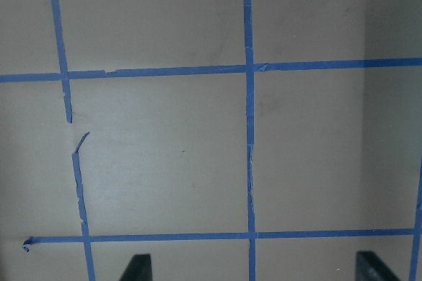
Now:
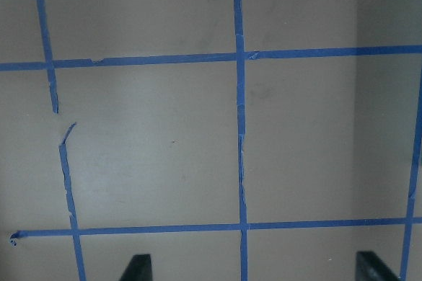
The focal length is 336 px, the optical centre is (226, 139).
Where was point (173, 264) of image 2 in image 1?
[182, 271]
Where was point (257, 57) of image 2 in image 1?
[266, 69]
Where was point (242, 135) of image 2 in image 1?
[250, 145]
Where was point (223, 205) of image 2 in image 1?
[232, 214]
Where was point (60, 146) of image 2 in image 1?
[73, 155]
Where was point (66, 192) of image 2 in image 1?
[78, 199]
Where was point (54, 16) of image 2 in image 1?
[69, 29]
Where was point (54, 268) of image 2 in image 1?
[65, 274]
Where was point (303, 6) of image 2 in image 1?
[312, 20]
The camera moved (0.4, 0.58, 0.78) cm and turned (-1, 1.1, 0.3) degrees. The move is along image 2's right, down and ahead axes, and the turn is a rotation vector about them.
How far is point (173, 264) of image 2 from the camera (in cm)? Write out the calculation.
Same point in image 1: (182, 271)
Lens distortion: small
Without the rotation = (182, 271) rotated by (1, -1.1, -0.3) degrees = (176, 265)
Parallax in x = 176 − 173 = 3 px, too small to triangulate
Depth ≈ 50.6 cm
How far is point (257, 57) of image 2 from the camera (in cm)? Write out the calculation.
Same point in image 1: (266, 69)
Lens distortion: small
Without the rotation = (266, 69) rotated by (1, -1.1, -0.3) degrees = (259, 63)
Parallax in y = 63 − 57 = 6 px, too small to triangulate
Depth ≈ 43.1 cm
